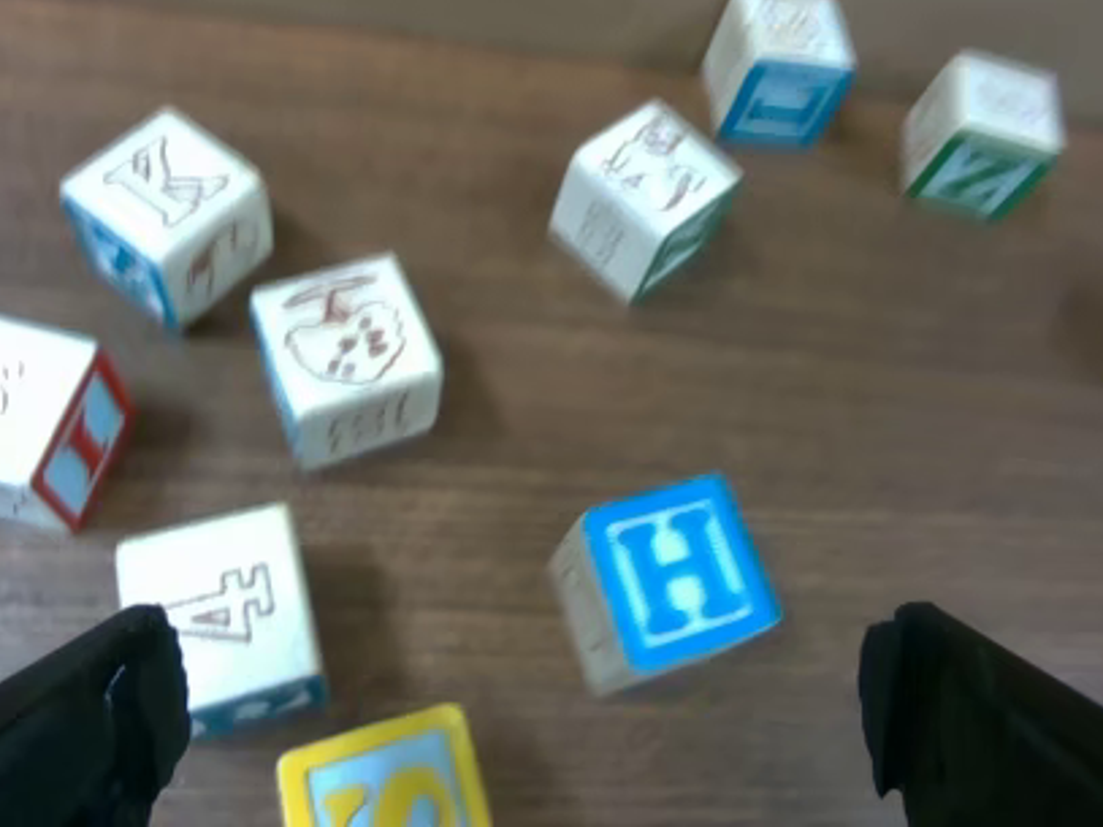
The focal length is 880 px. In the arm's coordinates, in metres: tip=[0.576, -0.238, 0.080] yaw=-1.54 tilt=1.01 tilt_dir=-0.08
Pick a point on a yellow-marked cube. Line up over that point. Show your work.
Yellow-marked cube: pixel (388, 774)
Spot straight below the gripper: (472, 726)
Gap right in the image ~ -0.013 m
Gap up in the image ~ -0.008 m
Image right, in the arm's axes = (cos(yaw), sin(yaw)) = (cos(-1.54), sin(-1.54)) = (0.031, -1.000)
Image up, in the arm's axes = (-sin(yaw), cos(yaw)) = (1.000, 0.031)
Move = gap right * image right + gap up * image up = -0.013 * (0.031, -1.000) + (-0.008) * (1.000, 0.031) = (-0.008, 0.013) m
New position = tip + move = (0.576, -0.238) + (-0.008, 0.013) = (0.568, -0.225) m
Distance to move = sqrt((-0.008)**2 + 0.013**2) = 0.015 m
Already lined up (within 0.02 m)? 0.015 < 0.02, so yes
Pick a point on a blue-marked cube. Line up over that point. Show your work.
Blue-marked cube: pixel (781, 55)
Spot straight below the gripper: (472, 726)
Gap right in the image ~ 0.075 m
Gap up in the image ~ 0.169 m
Image right, in the arm's axes = (cos(yaw), sin(yaw)) = (cos(-1.54), sin(-1.54)) = (0.031, -1.000)
Image up, in the arm's axes = (-sin(yaw), cos(yaw)) = (1.000, 0.031)
Move = gap right * image right + gap up * image up = 0.075 * (0.031, -1.000) + 0.169 * (1.000, 0.031) = (0.171, -0.070) m
New position = tip + move = (0.576, -0.238) + (0.171, -0.070) = (0.747, -0.308) m
Distance to move = sqrt(0.171**2 + (-0.070)**2) = 0.185 m
Already lined up (within 0.02 m)? 0.185 >= 0.02, so no
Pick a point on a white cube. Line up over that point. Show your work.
White cube: pixel (166, 202)
Spot straight below the gripper: (472, 726)
Gap right in the image ~ -0.068 m
Gap up in the image ~ 0.099 m
Image right, in the arm's axes = (cos(yaw), sin(yaw)) = (cos(-1.54), sin(-1.54)) = (0.031, -1.000)
Image up, in the arm's axes = (-sin(yaw), cos(yaw)) = (1.000, 0.031)
Move = gap right * image right + gap up * image up = -0.068 * (0.031, -1.000) + 0.099 * (1.000, 0.031) = (0.097, 0.071) m
New position = tip + move = (0.576, -0.238) + (0.097, 0.071) = (0.673, -0.167) m
Distance to move = sqrt(0.097**2 + 0.071**2) = 0.120 m
Already lined up (within 0.02 m)? 0.120 >= 0.02, so no
